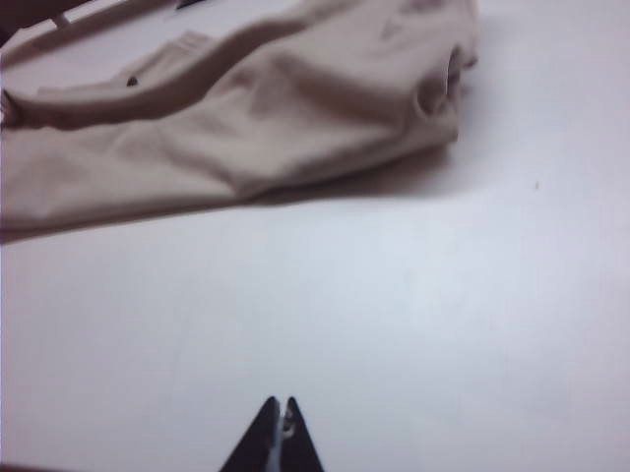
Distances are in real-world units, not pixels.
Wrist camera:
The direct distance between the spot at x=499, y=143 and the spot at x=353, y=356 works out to 146 millimeters.
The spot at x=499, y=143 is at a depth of 255 millimeters.
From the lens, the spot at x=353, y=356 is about 210 millimeters away.
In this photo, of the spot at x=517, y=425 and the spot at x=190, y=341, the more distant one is the spot at x=190, y=341.
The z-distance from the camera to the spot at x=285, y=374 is 218 millimeters.
